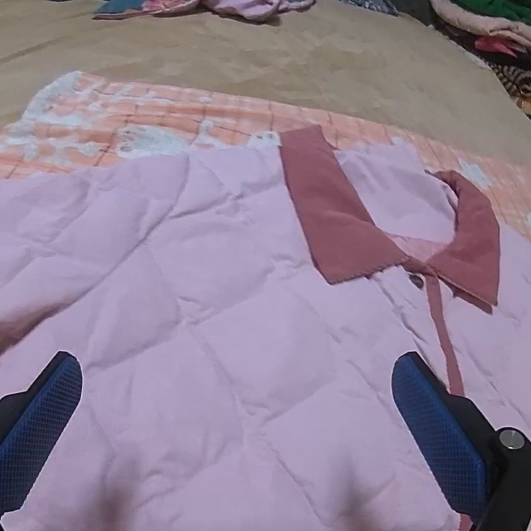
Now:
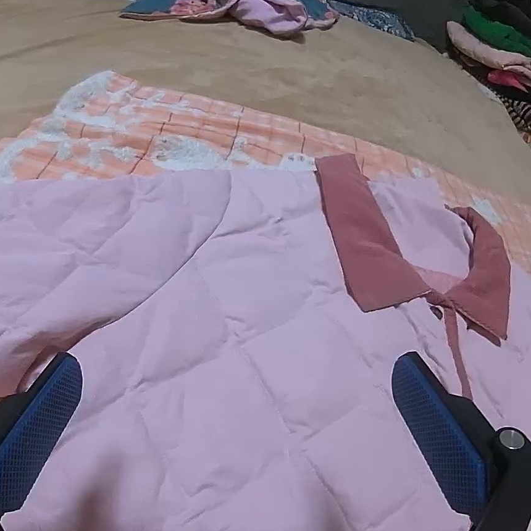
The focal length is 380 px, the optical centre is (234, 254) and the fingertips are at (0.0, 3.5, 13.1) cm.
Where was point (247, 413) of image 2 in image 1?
[201, 395]
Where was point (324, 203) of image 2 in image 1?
[286, 176]
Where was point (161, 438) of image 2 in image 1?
[108, 423]
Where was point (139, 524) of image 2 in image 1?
[87, 511]
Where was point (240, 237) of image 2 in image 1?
[197, 216]
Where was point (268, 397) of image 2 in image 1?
[224, 378]
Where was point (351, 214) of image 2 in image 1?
[315, 184]
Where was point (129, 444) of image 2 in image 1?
[76, 429]
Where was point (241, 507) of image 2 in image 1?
[194, 494]
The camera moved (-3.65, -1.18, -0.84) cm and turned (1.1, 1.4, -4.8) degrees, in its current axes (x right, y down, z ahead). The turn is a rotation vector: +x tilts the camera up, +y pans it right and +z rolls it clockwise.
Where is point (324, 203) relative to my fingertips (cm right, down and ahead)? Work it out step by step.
Same point in image 1: (286, 176)
Lens distortion: small
Corrected for the turn = (286, 176) rotated by (-1.1, -1.4, 4.8) degrees = (282, 188)
Disparity in x = 282 − 324 = -42 px
Pixels from centre = 282 − 234 = 48 px
Depth = (focal length × move right − pixels from centre × move ahead) / disparity = (380 × (-3.65) − 48 × (-0.84)) / (-42) = (-1387 − (-40.32)) / (-42) = -1346.68 / (-42) = 32.1 cm
Right of the camera ≈ 7.8 cm
Down from the camera ≈ -4.4 cm
Offset = (right, down, depth) − fingertips = (7.8, -4.4, 32.1) − (0.0, 3.5, 13.1) = (7.8, -7.9, 19.0) cm
Between the fingers? no
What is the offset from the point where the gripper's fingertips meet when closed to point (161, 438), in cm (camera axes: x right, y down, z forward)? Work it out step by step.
Same point in image 1: (108, 423)
Lens distortion: too large to triangulate
Depth by eye ≈ 17.6 cm
Right of the camera ≈ -3.8 cm
Down from the camera ≈ 9.5 cm
Offset = (right, down, depth) − fingertips = (-3.8, 9.5, 17.6) − (0.0, 3.5, 13.1) = (-3.8, 6.0, 4.5) cm
Between the fingers? no
